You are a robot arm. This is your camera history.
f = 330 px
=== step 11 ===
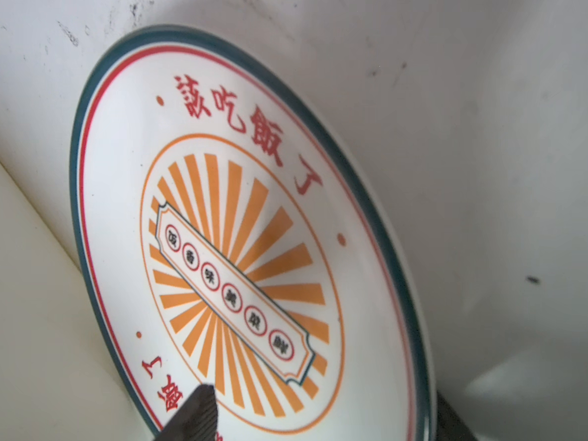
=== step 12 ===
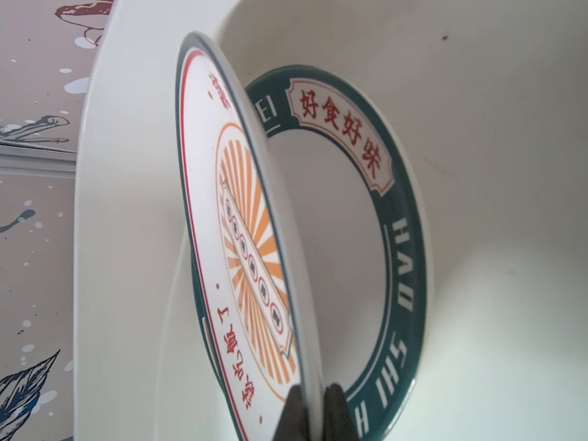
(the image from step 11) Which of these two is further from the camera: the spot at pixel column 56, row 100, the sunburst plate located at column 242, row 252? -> the spot at pixel column 56, row 100
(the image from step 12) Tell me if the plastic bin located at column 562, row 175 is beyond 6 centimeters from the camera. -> yes
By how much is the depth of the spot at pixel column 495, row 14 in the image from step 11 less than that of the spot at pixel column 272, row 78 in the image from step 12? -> 10.7 centimeters
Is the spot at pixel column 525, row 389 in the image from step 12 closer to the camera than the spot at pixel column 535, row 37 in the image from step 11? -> no
